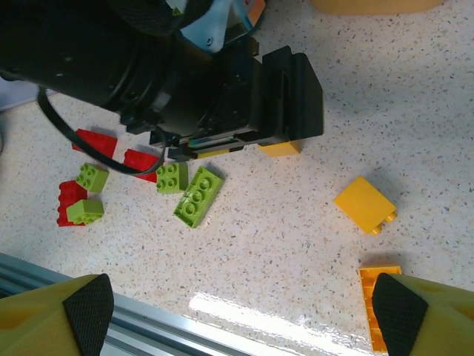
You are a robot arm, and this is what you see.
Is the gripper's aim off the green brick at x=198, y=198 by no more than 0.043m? nope
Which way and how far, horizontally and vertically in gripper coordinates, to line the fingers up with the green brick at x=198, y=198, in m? left 0.047m, down 0.090m
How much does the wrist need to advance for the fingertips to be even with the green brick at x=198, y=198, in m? 0.216m
